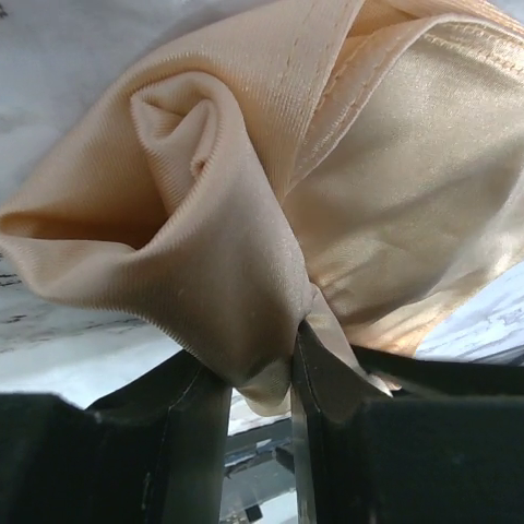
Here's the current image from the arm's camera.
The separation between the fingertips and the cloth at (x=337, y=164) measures 6.4cm.
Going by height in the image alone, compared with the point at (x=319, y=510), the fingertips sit higher.
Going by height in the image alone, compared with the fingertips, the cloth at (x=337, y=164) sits higher.
